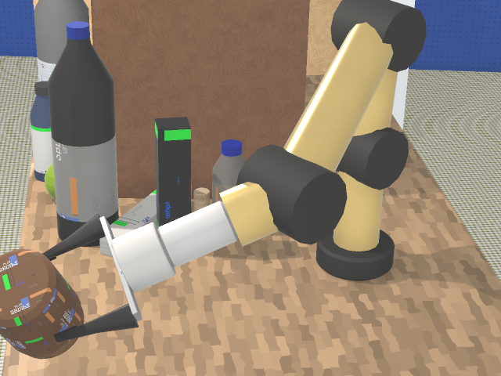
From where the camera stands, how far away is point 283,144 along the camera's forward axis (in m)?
1.576

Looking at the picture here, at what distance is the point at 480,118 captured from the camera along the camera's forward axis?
4351mm

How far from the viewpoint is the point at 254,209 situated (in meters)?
1.086

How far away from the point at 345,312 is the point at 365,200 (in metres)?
0.152

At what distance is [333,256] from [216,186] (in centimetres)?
20.6

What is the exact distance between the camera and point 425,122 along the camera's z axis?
14.109 feet

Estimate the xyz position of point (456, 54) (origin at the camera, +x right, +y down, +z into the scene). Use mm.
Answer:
(953, -616, 4830)

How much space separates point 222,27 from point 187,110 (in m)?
0.138

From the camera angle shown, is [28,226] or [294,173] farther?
[28,226]

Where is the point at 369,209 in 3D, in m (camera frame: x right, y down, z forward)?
(0.158, 0.029, 1.386)

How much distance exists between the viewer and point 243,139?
1.572 meters

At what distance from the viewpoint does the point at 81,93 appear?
1374mm

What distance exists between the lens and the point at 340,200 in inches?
43.59

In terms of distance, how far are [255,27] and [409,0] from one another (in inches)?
92.83

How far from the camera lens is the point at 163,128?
1385mm

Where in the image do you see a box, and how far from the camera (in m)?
(172, 168), 1.413 m

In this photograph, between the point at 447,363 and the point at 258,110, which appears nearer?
the point at 447,363

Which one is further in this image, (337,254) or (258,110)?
(258,110)
